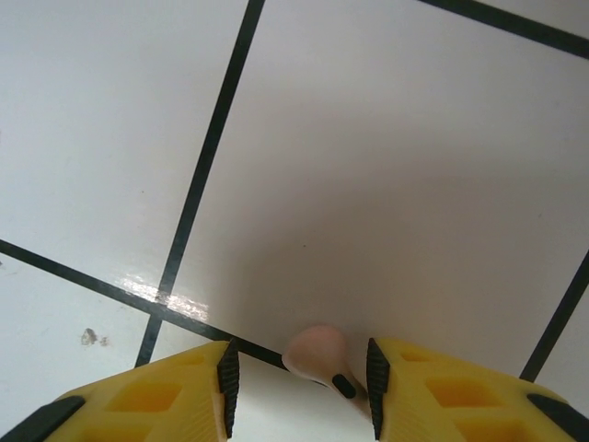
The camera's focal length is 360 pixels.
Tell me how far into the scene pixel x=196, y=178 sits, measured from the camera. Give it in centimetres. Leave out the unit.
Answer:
9.7
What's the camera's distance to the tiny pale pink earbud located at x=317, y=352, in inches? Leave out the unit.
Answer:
3.7
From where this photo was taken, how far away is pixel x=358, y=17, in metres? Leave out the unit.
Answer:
0.086
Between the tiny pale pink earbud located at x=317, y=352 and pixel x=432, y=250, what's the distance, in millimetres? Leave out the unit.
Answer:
39
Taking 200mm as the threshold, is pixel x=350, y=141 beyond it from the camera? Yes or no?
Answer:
No
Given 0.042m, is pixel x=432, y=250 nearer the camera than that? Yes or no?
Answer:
No
